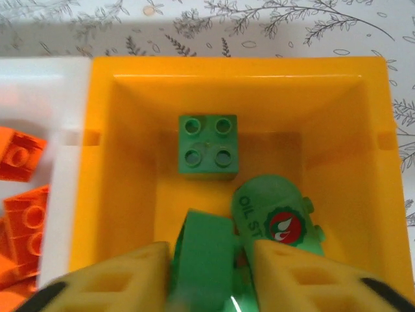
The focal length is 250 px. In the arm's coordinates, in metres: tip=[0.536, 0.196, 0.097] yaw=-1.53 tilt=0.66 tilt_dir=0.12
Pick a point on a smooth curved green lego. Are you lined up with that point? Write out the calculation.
Smooth curved green lego: at (202, 254)
Going straight down, the gripper lands at: (212, 252)
Offset right in the picture: about -0.003 m
Offset up in the picture: about 0.001 m
Picture right, in the arm's axes = (cos(yaw), sin(yaw)) = (cos(-1.53), sin(-1.53)) = (0.041, -0.999)
Picture up, in the arm's axes = (-sin(yaw), cos(yaw)) = (0.999, 0.041)
Move = offset right * picture right + offset up * picture up = -0.003 * (0.041, -0.999) + 0.001 * (0.999, 0.041) = (0.001, 0.003) m
Target = tip + move = (0.536, 0.196) + (0.001, 0.003) = (0.537, 0.199) m
Distance to move = sqrt(0.001^2 + 0.003^2) = 0.003 m
Lined up (within 0.02 m)? 0.003 < 0.02, so yes
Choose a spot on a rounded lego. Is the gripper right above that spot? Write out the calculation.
Rounded lego: at (275, 218)
Going straight down, the gripper lands at: (212, 252)
Offset right in the picture: about 0.031 m
Offset up in the picture: about 0.012 m
Picture right, in the arm's axes = (cos(yaw), sin(yaw)) = (cos(-1.53), sin(-1.53)) = (0.041, -0.999)
Picture up, in the arm's axes = (-sin(yaw), cos(yaw)) = (0.999, 0.041)
Move = offset right * picture right + offset up * picture up = 0.031 * (0.041, -0.999) + 0.012 * (0.999, 0.041) = (0.013, -0.030) m
Target = tip + move = (0.536, 0.196) + (0.013, -0.030) = (0.549, 0.166) m
Distance to move = sqrt(0.013^2 + (-0.030)^2) = 0.033 m
Lined up (within 0.02 m)? 0.033 >= 0.02, so no
